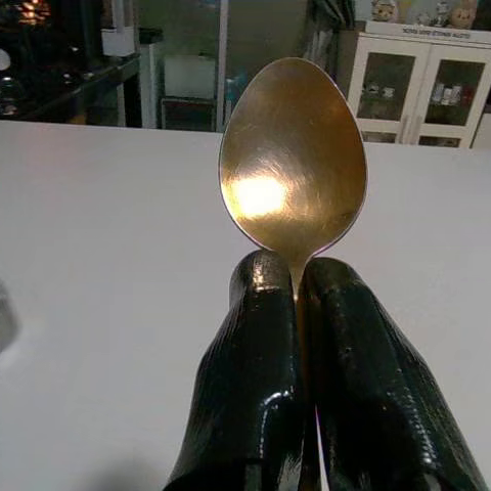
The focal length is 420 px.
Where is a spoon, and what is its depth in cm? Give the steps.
Location: (292, 161)
Edges: (240, 99), (347, 230)
Size in the image = sqrt((347 - 240)^2 + (230 - 99)^2) = 169 px
Physical size: about 5.0 cm
Depth = focal length * physical size / size in the image = 420 * 5.0 / 169 = 12.4 cm
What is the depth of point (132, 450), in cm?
18.8
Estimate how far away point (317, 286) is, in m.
0.09
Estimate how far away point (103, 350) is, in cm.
24.0
